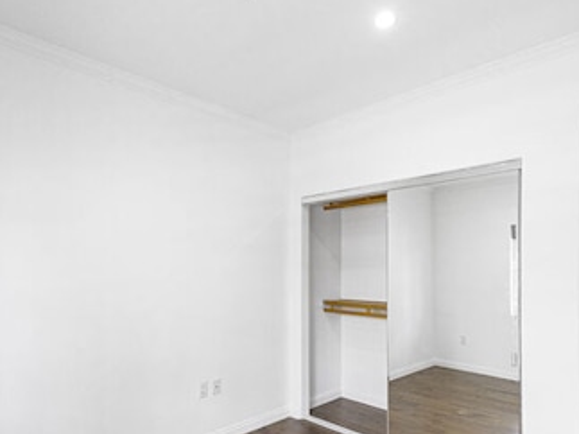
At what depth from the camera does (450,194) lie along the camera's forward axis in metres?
3.23

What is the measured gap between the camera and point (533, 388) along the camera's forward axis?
223 cm

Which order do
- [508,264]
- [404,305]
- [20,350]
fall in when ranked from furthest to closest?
1. [404,305]
2. [508,264]
3. [20,350]

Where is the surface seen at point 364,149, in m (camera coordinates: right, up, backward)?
(0.63, 0.52, -3.40)

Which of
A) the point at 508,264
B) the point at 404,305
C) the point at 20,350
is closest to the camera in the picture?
the point at 20,350

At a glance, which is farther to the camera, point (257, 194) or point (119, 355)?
point (257, 194)

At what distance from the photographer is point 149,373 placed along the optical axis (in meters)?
2.77

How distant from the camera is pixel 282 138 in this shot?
159 inches

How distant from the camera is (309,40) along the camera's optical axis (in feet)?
8.37

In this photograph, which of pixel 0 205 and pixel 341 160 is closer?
pixel 0 205

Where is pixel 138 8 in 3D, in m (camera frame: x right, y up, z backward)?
(-0.77, 1.05, -2.30)

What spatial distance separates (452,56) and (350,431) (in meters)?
2.93

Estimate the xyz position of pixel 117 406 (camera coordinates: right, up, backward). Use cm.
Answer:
(-115, -129, -259)

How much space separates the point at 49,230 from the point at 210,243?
115 centimetres

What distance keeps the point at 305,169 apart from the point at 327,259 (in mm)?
906

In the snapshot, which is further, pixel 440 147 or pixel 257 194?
pixel 257 194

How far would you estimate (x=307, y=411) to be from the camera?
11.8 ft

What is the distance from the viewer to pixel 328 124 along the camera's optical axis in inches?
148

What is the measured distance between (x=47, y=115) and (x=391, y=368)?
117 inches

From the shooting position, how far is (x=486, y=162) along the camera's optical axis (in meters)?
2.63

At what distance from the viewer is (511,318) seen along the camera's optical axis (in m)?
2.76

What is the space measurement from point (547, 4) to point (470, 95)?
70 cm

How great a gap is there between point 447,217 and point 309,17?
186 centimetres
